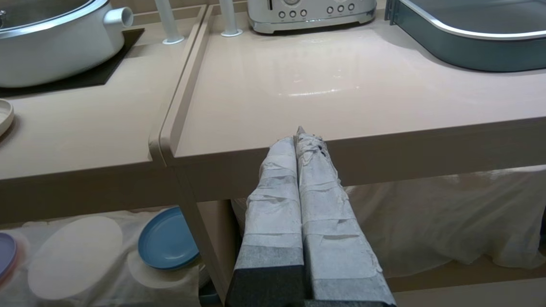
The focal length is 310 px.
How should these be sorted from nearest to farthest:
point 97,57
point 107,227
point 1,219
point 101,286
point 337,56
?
1. point 1,219
2. point 337,56
3. point 97,57
4. point 101,286
5. point 107,227

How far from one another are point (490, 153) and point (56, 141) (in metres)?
0.66

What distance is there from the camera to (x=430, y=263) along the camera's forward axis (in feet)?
2.48

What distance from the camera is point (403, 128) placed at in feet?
1.37

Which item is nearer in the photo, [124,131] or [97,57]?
[124,131]

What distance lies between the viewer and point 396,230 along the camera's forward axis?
70.7 centimetres

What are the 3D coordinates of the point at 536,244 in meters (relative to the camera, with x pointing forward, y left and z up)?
(0.750, -0.641, -0.222)

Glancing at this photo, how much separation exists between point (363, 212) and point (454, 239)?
26.1 cm

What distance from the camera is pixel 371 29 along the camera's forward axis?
718 millimetres

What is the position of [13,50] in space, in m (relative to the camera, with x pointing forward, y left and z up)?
(0.593, 0.500, 0.199)

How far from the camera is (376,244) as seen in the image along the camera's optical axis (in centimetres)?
72.3

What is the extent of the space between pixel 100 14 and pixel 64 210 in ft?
1.41

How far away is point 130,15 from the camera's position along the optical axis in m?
0.71

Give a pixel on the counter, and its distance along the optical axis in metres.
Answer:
(346,92), 0.509 metres

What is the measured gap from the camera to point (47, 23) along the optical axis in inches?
23.43

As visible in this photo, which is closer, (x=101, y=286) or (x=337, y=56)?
(x=337, y=56)

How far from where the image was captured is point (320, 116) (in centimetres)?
46.1

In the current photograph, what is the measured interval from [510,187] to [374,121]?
45.7cm
